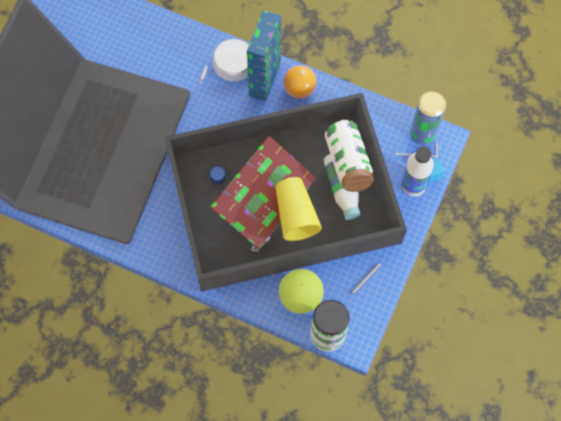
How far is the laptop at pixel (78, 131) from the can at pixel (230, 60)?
0.34 meters
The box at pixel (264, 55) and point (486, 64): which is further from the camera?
point (486, 64)
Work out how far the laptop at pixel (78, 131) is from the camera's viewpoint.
2.04 meters
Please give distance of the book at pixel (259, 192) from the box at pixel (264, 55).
0.26 meters
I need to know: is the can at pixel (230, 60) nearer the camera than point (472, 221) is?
yes
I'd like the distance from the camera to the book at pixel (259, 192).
1.92 meters
